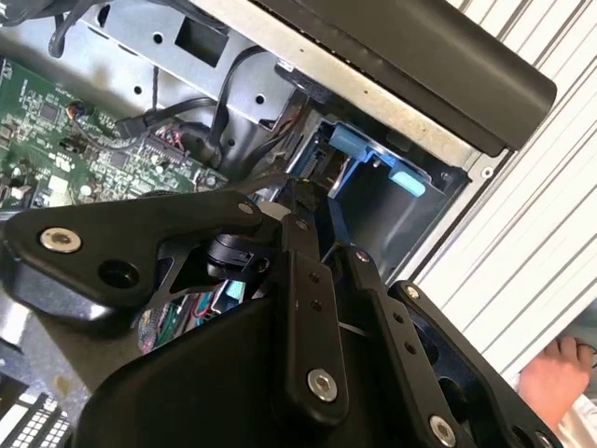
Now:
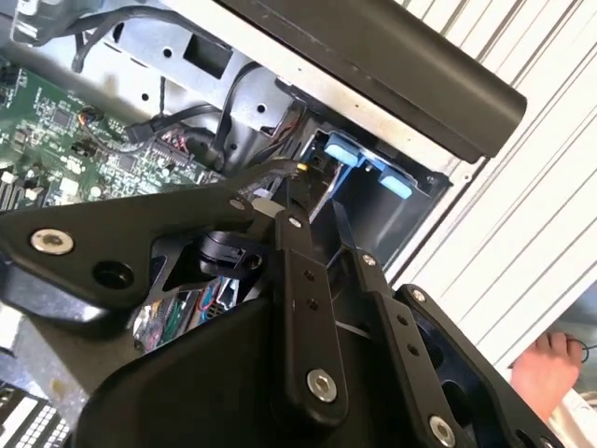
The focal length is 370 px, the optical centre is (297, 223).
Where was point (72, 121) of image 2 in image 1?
[60, 116]
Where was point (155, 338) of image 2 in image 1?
[147, 344]
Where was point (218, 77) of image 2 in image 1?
[213, 64]
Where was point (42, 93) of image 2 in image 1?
[28, 86]
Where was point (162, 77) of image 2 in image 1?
[155, 68]
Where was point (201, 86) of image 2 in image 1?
[194, 75]
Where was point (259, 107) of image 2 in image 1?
[258, 98]
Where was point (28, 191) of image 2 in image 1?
[14, 190]
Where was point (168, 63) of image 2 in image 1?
[158, 50]
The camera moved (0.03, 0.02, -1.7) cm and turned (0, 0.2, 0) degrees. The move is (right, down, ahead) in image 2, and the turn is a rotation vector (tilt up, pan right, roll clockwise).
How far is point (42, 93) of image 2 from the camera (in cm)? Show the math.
In image 1: (28, 86)
Lens distortion: small
Without the rotation = (28, 86) rotated by (0, -0.2, 0) degrees = (26, 86)
Shift in x = 26 − 42 = -16 px
Pixels from centre = 26 − 297 = -271 px
Depth = (focal length × move right − pixels from centre × move ahead) / shift = (370 × 0.03 − (-271) × (-1.7)) / (-16) = (11.1 − 460.7) / (-16) = -449.6 / (-16) = 28.1 cm
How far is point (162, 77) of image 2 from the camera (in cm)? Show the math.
In image 1: (155, 68)
Lens distortion: small
Without the rotation = (155, 68) rotated by (0, -0.2, 0) degrees = (154, 68)
Shift in y = 68 − 77 = -9 px, too small to triangulate
Depth by eye ≈ 28.7 cm
